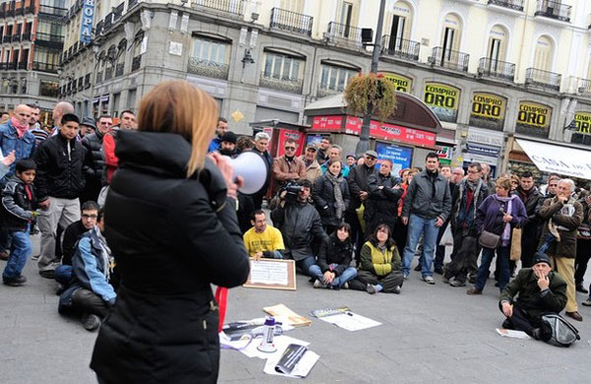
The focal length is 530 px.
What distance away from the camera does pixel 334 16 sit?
2722 cm

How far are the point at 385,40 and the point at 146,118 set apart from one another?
91.8ft

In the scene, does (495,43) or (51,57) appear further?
(51,57)

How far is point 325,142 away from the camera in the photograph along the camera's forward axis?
10.4 metres

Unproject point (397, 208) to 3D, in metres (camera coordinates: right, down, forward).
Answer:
(1.71, 0.27, 8.93)

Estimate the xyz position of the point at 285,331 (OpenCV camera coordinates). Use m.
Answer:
(-0.10, 1.40, 5.33)

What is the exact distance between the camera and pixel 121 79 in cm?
2820

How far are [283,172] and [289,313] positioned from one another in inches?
125

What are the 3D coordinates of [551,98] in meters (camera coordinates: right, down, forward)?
(14.83, -5.40, 30.83)

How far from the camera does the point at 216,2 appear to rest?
24938mm

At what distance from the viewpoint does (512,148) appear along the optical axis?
29734 mm

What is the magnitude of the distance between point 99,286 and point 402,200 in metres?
5.88

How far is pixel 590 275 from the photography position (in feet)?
36.8

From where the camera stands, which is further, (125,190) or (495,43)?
(495,43)

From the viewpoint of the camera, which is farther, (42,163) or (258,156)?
(42,163)

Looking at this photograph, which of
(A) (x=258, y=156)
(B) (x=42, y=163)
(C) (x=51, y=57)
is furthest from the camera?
(C) (x=51, y=57)

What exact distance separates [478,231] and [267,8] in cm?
2026

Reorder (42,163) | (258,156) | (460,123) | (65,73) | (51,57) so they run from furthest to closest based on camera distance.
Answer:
1. (51,57)
2. (65,73)
3. (460,123)
4. (42,163)
5. (258,156)

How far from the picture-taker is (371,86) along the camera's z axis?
1342 centimetres

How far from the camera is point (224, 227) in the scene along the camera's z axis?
1.89m

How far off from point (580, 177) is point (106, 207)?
26968 mm

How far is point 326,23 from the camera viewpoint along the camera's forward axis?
1067 inches

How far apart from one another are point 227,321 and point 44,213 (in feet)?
8.87
